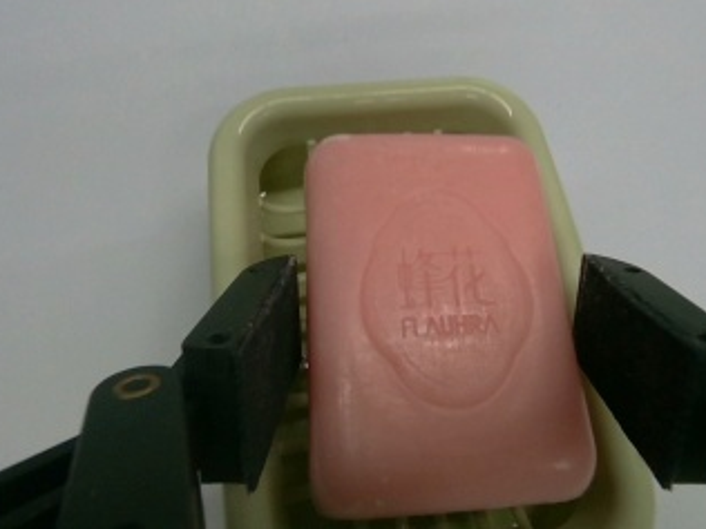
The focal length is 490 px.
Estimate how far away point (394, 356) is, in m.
0.081
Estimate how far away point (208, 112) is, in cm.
15.5
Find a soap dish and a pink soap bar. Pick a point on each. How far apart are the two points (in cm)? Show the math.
Soap dish: at (273, 128), depth: about 12.1 cm
Pink soap bar: at (450, 425), depth: about 7.8 cm
Difference in the image plane: about 7.1 cm
Depth difference = 12.1 - 7.8 = 4.3 cm
Distance = sqrt(difference in the image plane^2 + depth difference^2) = sqrt(7.1^2 + 4.3^2) = 8.3 cm
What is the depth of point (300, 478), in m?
0.087
